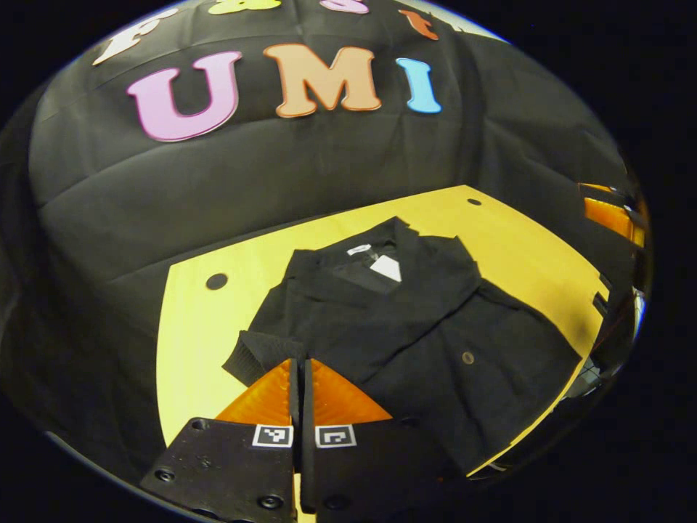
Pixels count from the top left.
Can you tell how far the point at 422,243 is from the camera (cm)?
Approximately 46.8cm.

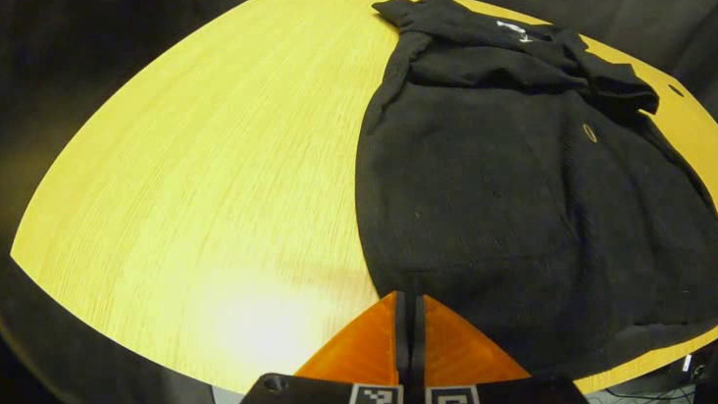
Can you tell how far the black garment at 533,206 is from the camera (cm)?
Approximately 17.2cm.

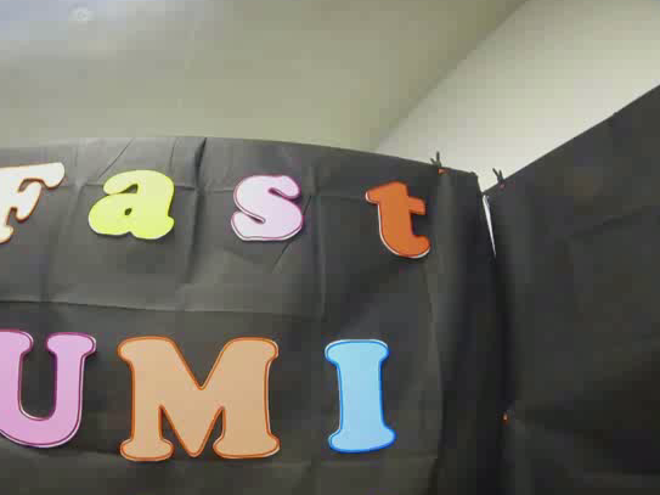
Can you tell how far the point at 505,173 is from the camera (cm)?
Approximately 174.0cm.

